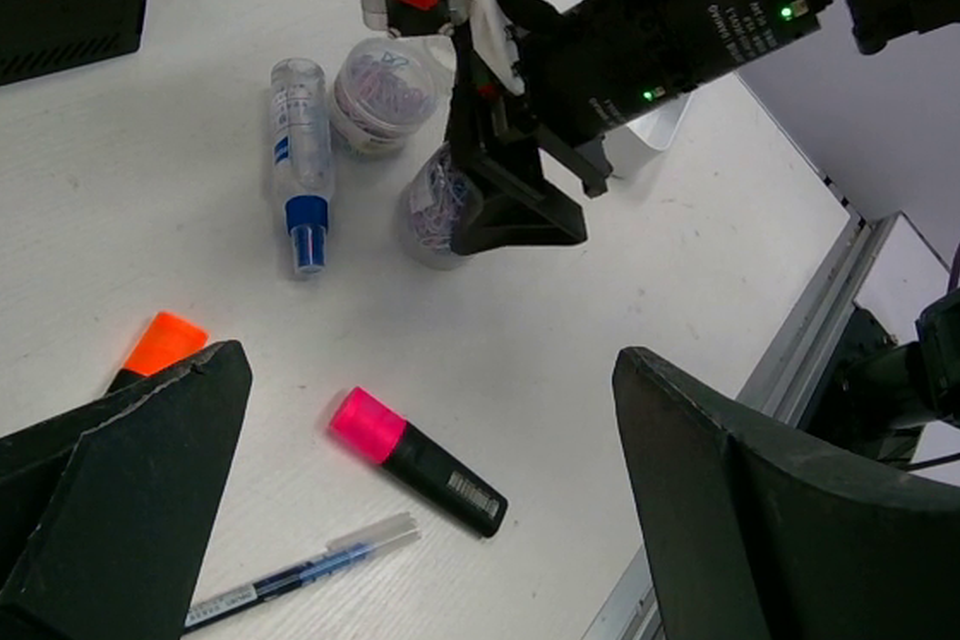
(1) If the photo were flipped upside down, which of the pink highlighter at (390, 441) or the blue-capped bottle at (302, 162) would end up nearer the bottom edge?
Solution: The blue-capped bottle
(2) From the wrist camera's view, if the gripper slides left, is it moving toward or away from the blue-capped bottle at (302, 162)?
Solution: Toward
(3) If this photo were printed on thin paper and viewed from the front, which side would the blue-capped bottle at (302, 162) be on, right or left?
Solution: Left
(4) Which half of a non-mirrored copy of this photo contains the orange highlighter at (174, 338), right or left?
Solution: Left
